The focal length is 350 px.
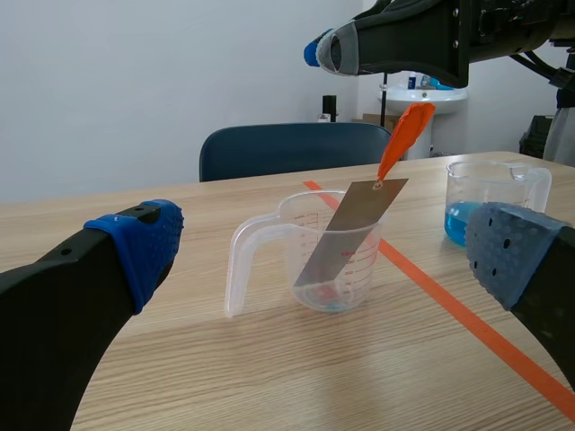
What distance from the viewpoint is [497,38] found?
0.707 feet

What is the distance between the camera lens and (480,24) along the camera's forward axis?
0.669 feet

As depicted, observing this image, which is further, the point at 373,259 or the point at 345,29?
the point at 373,259

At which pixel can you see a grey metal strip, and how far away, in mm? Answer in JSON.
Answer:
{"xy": [350, 233], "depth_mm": 259}

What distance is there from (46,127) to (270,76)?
1022mm

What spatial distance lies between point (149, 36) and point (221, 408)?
3.984 feet

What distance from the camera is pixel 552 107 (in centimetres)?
221.4

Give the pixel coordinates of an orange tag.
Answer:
(404, 135)

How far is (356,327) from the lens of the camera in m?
0.29

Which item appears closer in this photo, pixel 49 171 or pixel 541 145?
pixel 49 171

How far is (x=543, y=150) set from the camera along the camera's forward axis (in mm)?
2058

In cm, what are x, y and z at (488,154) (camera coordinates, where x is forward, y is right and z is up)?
(81.2, 45.8, 15.5)

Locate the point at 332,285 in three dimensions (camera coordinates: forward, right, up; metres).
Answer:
(0.285, 0.034, -0.052)

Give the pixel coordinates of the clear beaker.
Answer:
(314, 260)

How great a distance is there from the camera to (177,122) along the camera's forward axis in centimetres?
126.7

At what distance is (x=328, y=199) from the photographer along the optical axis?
1.117 ft

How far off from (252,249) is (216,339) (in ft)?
0.25

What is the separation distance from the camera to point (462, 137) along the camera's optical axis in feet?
7.83

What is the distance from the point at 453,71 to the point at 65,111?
1.06 m

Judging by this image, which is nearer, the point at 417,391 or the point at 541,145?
the point at 417,391
